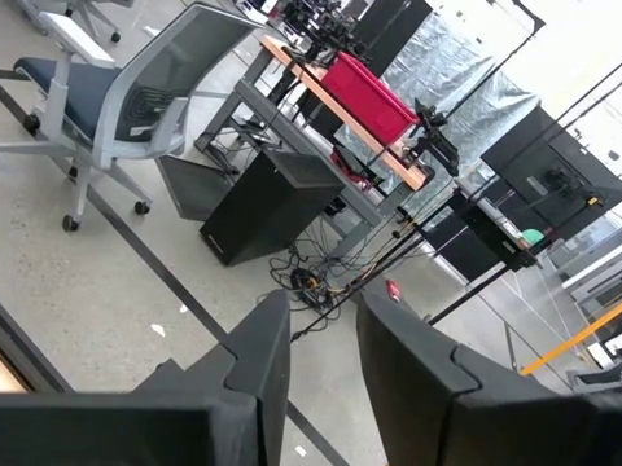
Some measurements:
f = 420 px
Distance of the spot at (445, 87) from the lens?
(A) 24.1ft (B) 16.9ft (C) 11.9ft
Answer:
(C)
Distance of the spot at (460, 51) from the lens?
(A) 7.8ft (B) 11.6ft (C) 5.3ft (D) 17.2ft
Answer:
(B)
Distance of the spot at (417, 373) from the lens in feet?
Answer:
0.2ft
